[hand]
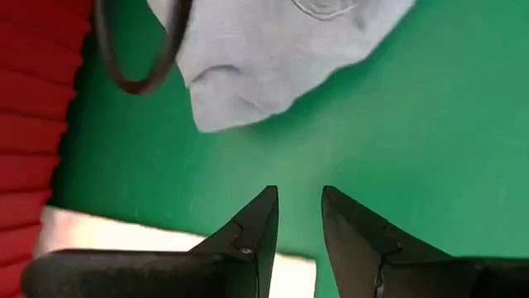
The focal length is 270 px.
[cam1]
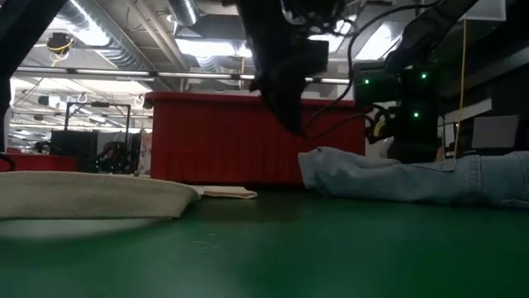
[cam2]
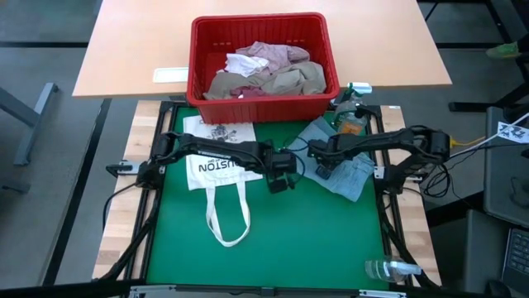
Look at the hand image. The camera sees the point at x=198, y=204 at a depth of 228 mm.
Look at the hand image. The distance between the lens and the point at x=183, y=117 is 237 mm.
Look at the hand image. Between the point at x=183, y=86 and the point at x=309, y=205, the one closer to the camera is the point at x=309, y=205.
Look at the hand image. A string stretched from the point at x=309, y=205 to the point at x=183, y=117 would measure 132 mm.
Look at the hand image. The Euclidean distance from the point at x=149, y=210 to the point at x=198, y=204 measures 49 mm.
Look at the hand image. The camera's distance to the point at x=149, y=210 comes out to 239 mm.
